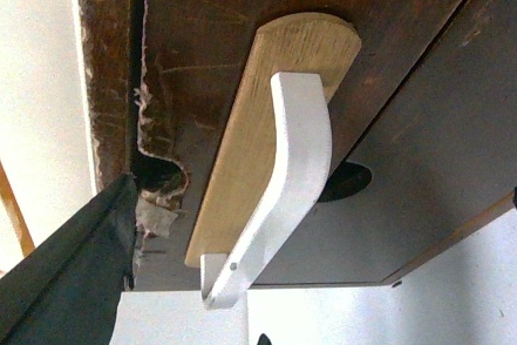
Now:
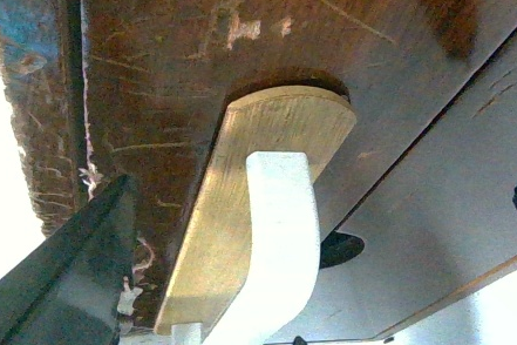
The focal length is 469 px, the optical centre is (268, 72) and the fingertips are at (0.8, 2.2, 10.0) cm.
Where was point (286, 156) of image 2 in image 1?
[304, 77]
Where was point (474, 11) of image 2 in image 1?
out of view
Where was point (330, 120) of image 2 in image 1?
[339, 43]
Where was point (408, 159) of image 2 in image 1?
[407, 86]
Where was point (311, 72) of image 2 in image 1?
[324, 0]
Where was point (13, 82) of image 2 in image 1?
[89, 9]
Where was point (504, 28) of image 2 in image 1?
out of view
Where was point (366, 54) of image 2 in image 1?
out of view
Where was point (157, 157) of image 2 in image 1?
[198, 79]
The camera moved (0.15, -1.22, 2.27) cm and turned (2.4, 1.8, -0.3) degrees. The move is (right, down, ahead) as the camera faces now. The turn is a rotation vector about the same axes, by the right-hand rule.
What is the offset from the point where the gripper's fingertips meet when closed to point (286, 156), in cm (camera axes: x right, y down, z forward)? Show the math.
In image 1: (304, 77)
Lens distortion: small
Without the rotation = (304, 77) rotated by (-2.4, -1.8, 0.3) degrees = (289, 97)
Shift in y = 97 - 156 = -59 px
Pixels from centre = 97 - 72 = 25 px
Depth = (focal length * move down - pixels from centre * move ahead) / shift = (469 * (-1.22) - 25 * 2.27) / (-59) = (-572.18 - 56.75) / (-59) = -628.93 / (-59) = 10.7 cm
Right of the camera = (x - centre x) * depth / focal length = (286 - 268) * 10.7 / 469 = 0.4 cm
Down from the camera = (y - centre y) * depth / focal length = (156 - 72) * 10.7 / 469 = 1.9 cm
Offset = (right, down, depth) - fingertips = (0.4, 1.9, 10.7) - (0.8, 2.2, 10.0) = (-0.4, -0.3, 0.7) cm
Between the fingers? maybe
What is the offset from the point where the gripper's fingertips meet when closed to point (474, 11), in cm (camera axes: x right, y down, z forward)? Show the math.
In image 1: out of view, so can't triangulate
Depth ≈ 8.2 cm
Right of the camera = (x - centre x) * depth / focal length = (474 - 268) * 8.2 / 469 = 3.6 cm
Down from the camera = (y - centre y) * depth / focal length = (11 - 72) * 8.2 / 469 = -1.1 cm
Offset = (right, down, depth) - fingertips = (3.6, -1.1, 8.2) - (0.8, 2.2, 10.0) = (2.8, -3.3, -1.8) cm
Between the fingers? no
